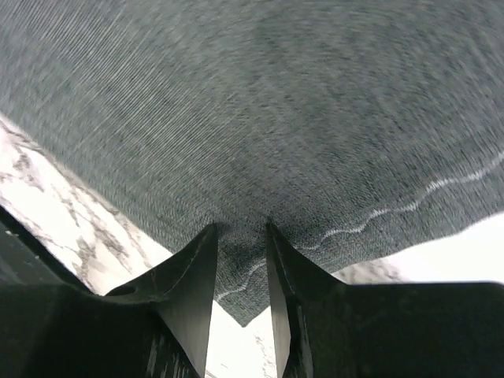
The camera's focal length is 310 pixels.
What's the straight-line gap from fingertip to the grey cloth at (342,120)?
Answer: About 70 mm.
